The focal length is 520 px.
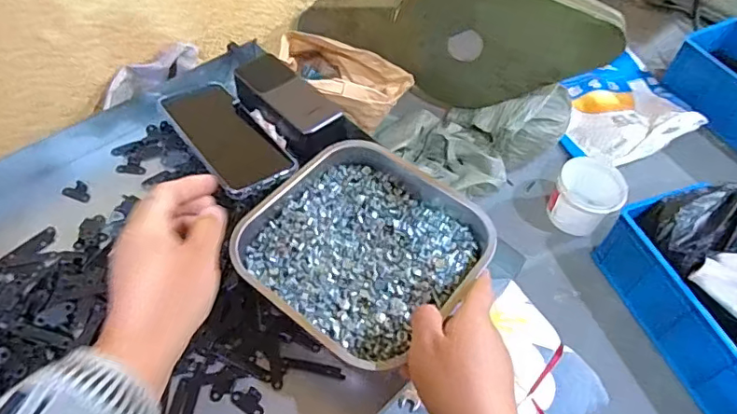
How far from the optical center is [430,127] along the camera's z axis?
1536 mm

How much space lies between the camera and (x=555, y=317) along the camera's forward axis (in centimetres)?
139.9

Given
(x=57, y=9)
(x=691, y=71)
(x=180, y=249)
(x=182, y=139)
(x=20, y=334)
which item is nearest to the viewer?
(x=180, y=249)

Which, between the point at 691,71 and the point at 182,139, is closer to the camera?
the point at 182,139

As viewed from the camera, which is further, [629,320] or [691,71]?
[691,71]

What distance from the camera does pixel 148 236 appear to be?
32.5 cm

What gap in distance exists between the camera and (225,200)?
493 mm

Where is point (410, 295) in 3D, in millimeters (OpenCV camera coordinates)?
(35, 72, 429)

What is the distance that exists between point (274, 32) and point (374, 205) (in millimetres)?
1297

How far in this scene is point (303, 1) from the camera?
5.373 feet

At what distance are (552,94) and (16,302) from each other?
1.44 meters

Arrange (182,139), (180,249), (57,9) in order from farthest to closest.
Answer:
(57,9) → (182,139) → (180,249)

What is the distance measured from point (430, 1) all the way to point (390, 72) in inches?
8.75

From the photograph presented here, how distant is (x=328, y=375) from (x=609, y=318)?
1159mm

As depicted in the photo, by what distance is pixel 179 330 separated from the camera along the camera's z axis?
0.31m

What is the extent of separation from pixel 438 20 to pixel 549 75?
0.35 metres

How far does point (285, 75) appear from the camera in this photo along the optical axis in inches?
22.65

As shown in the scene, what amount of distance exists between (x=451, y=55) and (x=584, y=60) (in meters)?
0.37

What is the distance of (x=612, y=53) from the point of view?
1.33 meters

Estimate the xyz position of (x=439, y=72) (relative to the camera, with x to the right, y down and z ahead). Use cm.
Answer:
(21.7, -41.0, 159.0)

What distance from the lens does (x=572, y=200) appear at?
1494 mm

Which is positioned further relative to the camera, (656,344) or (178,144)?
(656,344)

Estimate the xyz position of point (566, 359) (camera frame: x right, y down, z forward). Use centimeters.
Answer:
(27.6, 21.3, 72.8)
